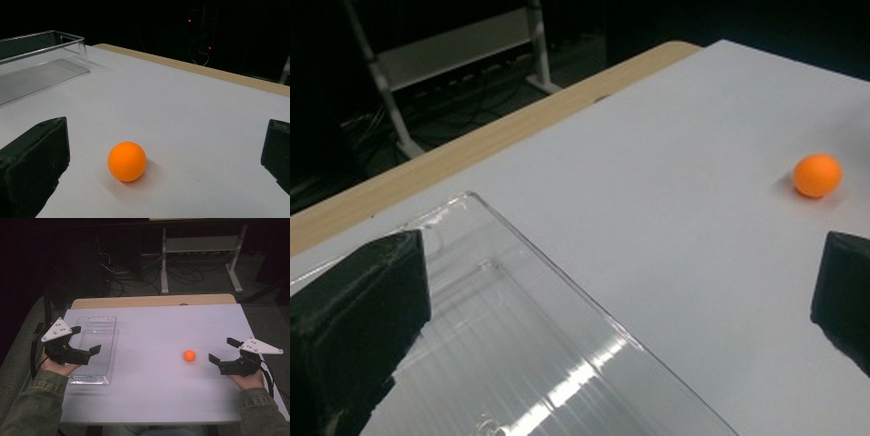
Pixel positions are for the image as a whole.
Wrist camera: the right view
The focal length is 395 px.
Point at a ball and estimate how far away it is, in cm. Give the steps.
Position in the image: (818, 175)
Edge pixels: (817, 153), (817, 198)
Size in the image = 198 − 153 = 45 px
Real size ≈ 4.2 cm
Distance = focal length × real size ÷ size in the image = 395 × 4.2 ÷ 45 = 36.9 cm
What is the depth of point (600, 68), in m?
2.145
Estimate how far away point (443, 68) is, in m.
1.683
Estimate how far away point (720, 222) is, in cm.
36.6
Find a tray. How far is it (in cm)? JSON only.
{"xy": [546, 362], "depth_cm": 27.8}
